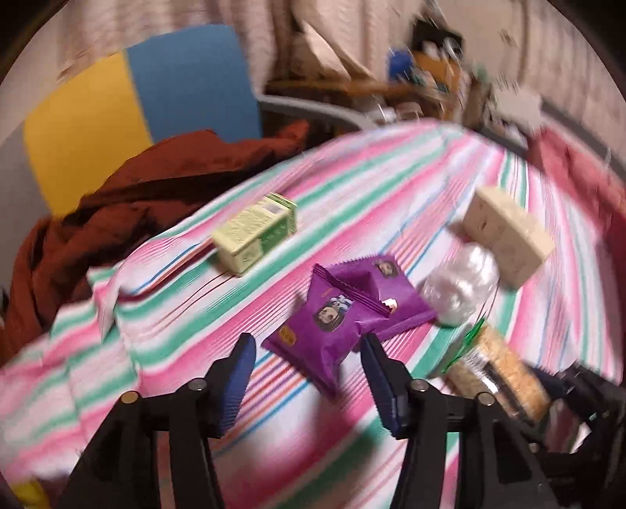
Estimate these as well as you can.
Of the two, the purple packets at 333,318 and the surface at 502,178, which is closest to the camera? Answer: Looking at the purple packets at 333,318 and the surface at 502,178, the camera sits closer to the purple packets at 333,318.
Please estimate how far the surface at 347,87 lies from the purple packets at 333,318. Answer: The actual distance between the surface at 347,87 and the purple packets at 333,318 is close to 82.9 centimeters.
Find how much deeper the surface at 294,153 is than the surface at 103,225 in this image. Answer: Subtracting the depth of the surface at 103,225 from that of the surface at 294,153 gives 14.0 centimeters.
